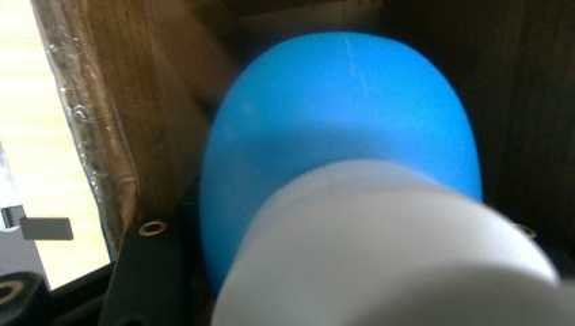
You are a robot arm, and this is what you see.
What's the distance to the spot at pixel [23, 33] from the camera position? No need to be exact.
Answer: Along the camera's viewing axis, the spot at pixel [23, 33] is 22 cm out.
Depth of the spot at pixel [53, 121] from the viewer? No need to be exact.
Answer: The distance between the camera and the spot at pixel [53, 121] comes out to 24 cm.
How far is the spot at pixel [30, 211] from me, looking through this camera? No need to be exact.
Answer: Measured from the camera, the spot at pixel [30, 211] is 26 cm away.
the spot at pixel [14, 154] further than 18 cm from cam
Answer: Yes.
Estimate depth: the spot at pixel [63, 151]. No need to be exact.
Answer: The distance between the camera and the spot at pixel [63, 151] comes out to 24 cm.
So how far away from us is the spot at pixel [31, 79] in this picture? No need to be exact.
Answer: The spot at pixel [31, 79] lies at roughly 23 cm from the camera.
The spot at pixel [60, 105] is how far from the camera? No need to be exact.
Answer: In this image, the depth of the spot at pixel [60, 105] is roughly 23 cm.
